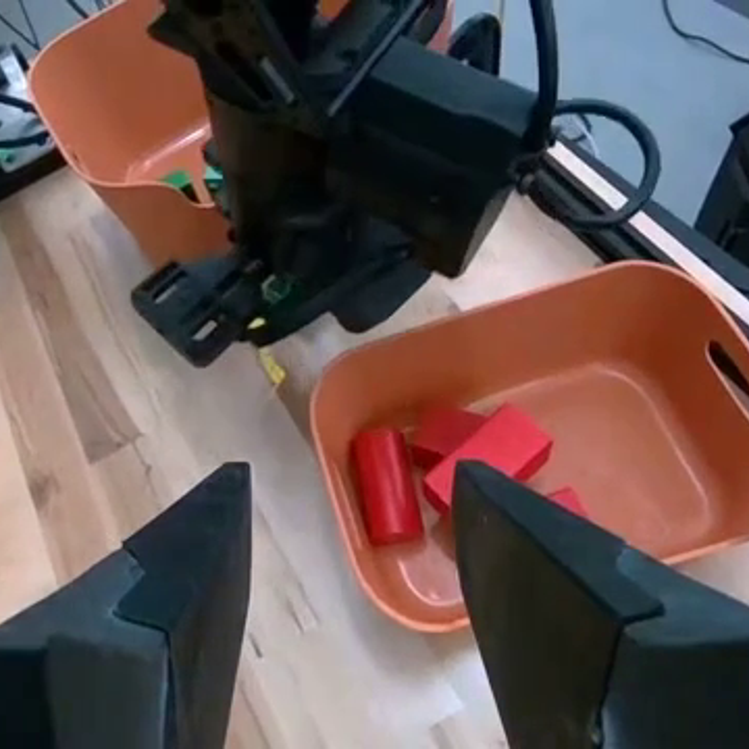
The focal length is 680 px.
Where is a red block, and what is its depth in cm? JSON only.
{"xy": [450, 425], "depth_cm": 37.2}
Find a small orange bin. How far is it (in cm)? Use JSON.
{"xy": [612, 352], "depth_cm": 38.7}
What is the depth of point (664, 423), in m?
0.374
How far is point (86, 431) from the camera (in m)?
0.461
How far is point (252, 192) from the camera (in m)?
0.302
